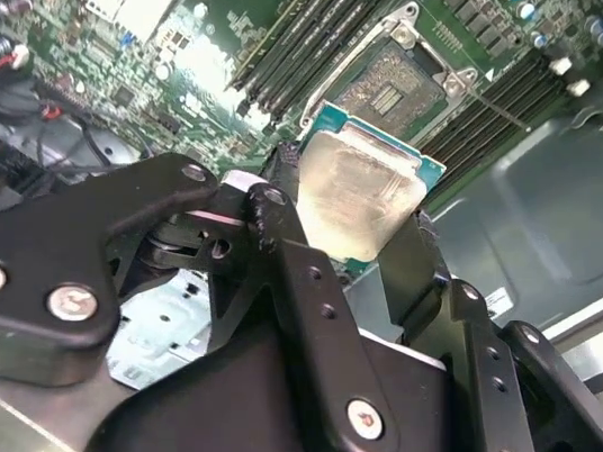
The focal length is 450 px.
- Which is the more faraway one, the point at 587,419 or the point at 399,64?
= point at 399,64
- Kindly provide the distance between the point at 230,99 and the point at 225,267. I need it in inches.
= 8.3
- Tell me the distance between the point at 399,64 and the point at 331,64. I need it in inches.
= 1.7
